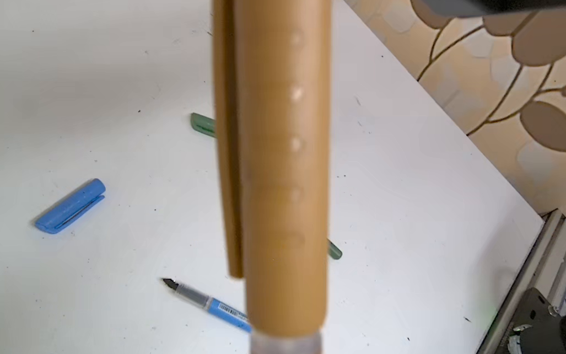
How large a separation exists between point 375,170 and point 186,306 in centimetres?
29.5

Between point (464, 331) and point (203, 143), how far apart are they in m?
0.351

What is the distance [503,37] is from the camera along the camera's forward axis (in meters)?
0.609

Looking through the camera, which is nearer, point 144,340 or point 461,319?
point 144,340

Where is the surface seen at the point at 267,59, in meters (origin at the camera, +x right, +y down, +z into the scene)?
(-0.002, -0.013, 0.046)

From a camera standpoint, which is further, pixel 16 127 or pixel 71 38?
pixel 71 38

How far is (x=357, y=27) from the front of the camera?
2.201 ft

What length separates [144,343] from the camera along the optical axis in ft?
0.906

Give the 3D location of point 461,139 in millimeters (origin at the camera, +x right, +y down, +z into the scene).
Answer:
(297, -57, 615)

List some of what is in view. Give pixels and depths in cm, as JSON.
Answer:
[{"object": "blue cap", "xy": [70, 206], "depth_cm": 30.0}, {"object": "green cap", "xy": [203, 124], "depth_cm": 40.3}, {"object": "blue pen", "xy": [210, 302], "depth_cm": 30.5}, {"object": "tan-brown pen cap", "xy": [276, 110], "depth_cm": 4.7}]

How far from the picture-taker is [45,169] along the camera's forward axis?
31.8 cm

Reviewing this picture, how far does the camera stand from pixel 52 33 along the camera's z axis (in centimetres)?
39.9

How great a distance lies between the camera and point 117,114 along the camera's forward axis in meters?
0.376

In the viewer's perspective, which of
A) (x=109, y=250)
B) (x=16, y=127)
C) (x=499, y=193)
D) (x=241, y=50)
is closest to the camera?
(x=241, y=50)

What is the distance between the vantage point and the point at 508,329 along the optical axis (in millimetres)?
427

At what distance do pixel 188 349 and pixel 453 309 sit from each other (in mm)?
301

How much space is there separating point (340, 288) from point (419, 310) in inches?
3.87

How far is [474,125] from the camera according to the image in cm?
67.9
